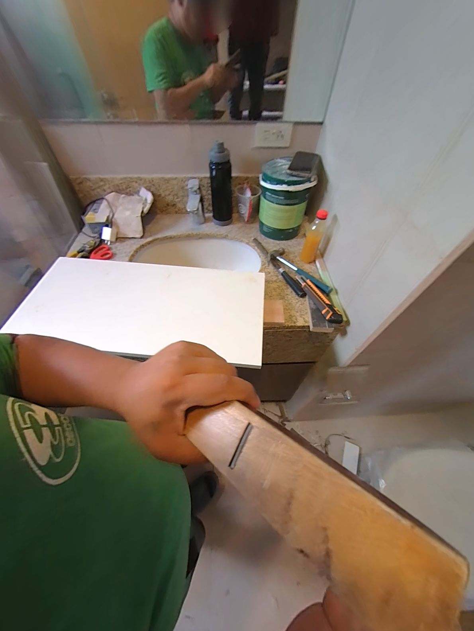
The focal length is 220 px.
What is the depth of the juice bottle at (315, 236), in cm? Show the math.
Endpoints: (322, 209), (305, 263)
Physical span ≈ 18.5 cm
Span in pixels = √((322 − 305)² + (263 − 209)²) = 57 px
Distance = focal length × physical span / span in pixels = 220 × 18.5 / 57 = 71.4 cm
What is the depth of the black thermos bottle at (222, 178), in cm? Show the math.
Endpoints: (218, 141), (222, 226)
Physical span ≈ 31.3 cm
Span in pixels = √((222 − 218)² + (226 − 141)²) = 85 px
Distance = focal length × physical span / span in pixels = 220 × 31.3 / 85 = 81.0 cm
